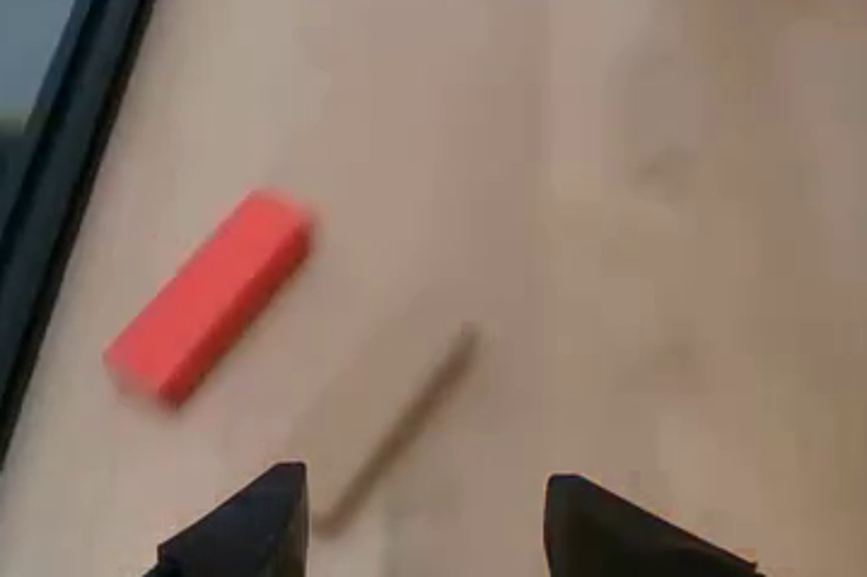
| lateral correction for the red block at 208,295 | left |
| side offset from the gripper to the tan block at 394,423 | left by 0.2 in |
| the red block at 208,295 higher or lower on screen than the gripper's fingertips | higher |
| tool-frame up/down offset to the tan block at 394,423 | down by 1.5 in |
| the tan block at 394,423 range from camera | 9.1 in |
